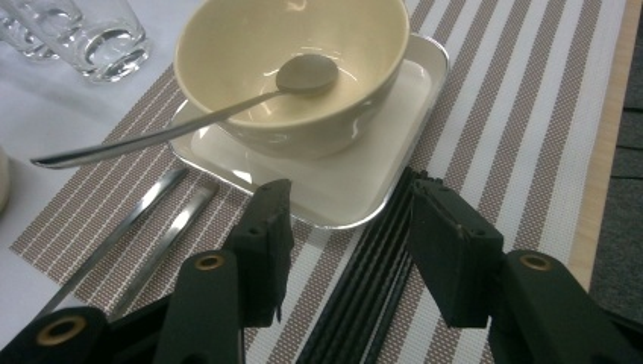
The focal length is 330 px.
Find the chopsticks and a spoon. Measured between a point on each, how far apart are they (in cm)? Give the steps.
Chopsticks: at (364, 296), depth ≈ 16.9 cm
Spoon: at (231, 111), depth ≈ 15.0 cm
Gap across the image ≈ 11.1 cm
Depth gap = 16.9 - 15.0 = 1.9 cm
Distance = √(gap across the image² + depth gap²) = √(11.1² + 1.9²) = 11.3 cm
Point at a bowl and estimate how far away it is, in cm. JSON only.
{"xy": [302, 123], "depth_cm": 14.0}
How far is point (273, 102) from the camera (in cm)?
21.6
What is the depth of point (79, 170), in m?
0.23
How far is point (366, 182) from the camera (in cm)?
19.8
